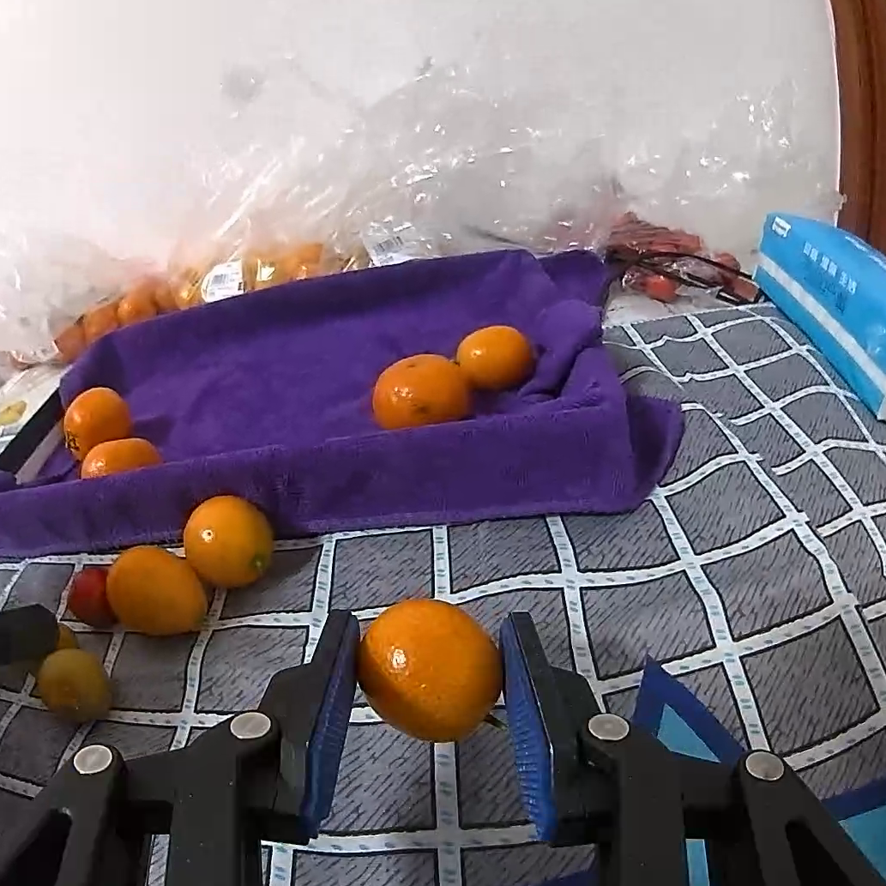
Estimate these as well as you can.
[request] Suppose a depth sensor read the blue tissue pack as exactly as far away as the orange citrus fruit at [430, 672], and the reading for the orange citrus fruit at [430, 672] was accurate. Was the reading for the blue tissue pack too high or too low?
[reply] Too low
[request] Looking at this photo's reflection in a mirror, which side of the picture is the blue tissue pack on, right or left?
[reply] Left
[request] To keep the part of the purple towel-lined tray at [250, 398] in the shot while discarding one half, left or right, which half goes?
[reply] Right
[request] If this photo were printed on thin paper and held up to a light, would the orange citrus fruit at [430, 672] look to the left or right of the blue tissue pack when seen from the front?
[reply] Left
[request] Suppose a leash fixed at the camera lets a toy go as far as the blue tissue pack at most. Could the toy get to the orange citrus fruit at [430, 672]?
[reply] Yes
